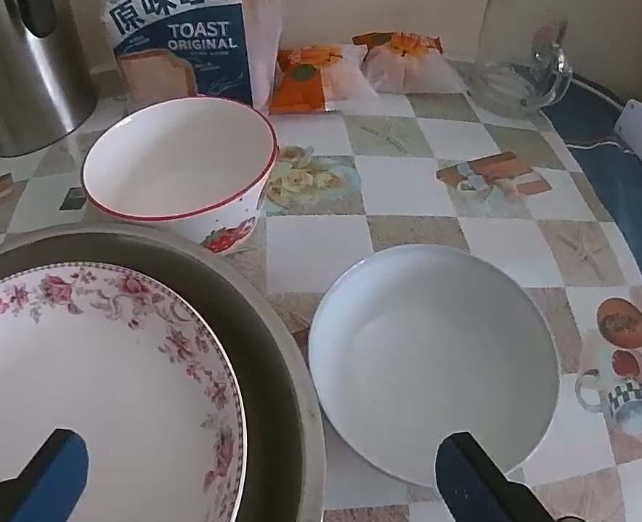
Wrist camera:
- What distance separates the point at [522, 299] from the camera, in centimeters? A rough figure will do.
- About 20 centimeters.
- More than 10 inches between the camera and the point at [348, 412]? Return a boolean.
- False
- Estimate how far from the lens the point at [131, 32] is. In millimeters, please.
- It's 292 millimeters away.
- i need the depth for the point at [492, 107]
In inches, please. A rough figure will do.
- 16 inches.
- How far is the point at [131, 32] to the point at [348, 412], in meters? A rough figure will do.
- I get 0.31 meters.
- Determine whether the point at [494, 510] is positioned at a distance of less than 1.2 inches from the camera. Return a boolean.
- False
